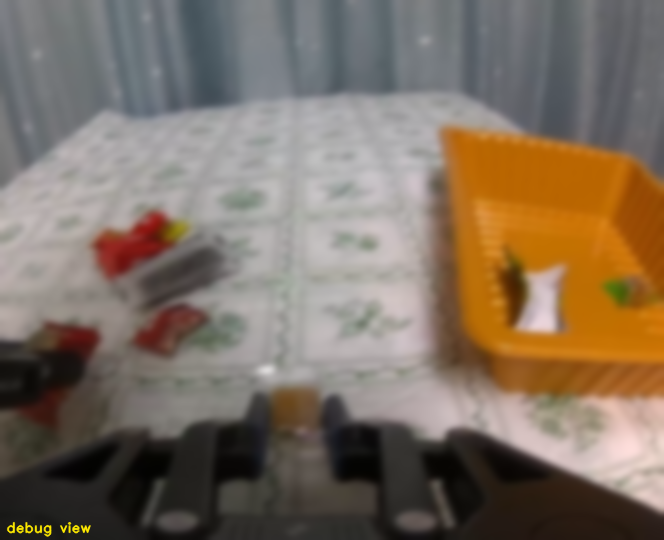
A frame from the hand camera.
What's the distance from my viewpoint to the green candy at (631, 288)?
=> 235 millimetres.
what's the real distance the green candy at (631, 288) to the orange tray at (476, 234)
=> 145 millimetres.
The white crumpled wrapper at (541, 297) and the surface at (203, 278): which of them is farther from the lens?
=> The surface at (203, 278).
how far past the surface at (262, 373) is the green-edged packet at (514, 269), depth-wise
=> 34 millimetres.
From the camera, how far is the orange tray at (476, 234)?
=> 206 millimetres.
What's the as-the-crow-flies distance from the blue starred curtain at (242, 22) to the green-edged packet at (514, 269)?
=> 691 millimetres.
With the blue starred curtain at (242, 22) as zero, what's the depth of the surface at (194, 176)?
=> -225 millimetres.
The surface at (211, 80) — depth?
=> 795 millimetres.
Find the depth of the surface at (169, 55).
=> 728 millimetres.
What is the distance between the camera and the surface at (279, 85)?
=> 745 millimetres.
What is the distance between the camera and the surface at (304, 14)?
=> 680 millimetres.
